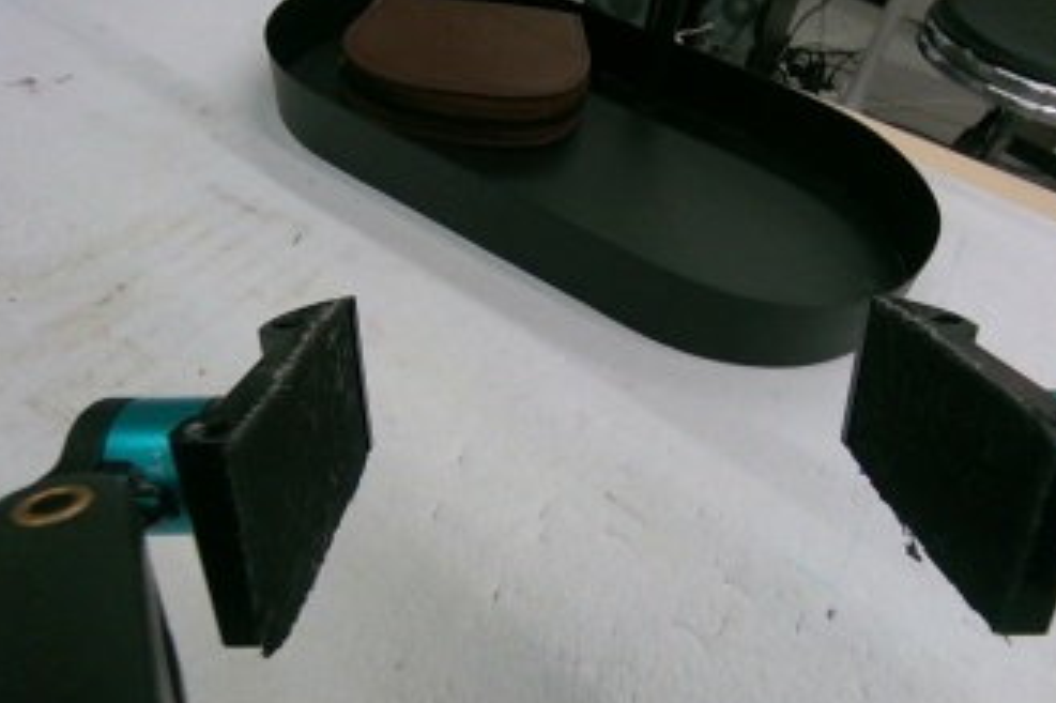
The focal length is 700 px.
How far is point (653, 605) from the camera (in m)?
0.176
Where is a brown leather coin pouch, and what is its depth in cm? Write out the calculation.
Position in the image: (463, 65)
Opposite edges: (345, 57), (585, 84)
Apparent span = √((585 - 345)² + (84 - 57)²) = 242 px
Actual span ≈ 10.0 cm
Depth = focal length × actual span / apparent span = 700 × 10.0 / 242 = 28.9 cm
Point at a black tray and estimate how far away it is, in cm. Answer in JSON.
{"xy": [720, 213], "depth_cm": 29.4}
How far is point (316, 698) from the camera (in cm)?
15.1
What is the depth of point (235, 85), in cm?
31.3
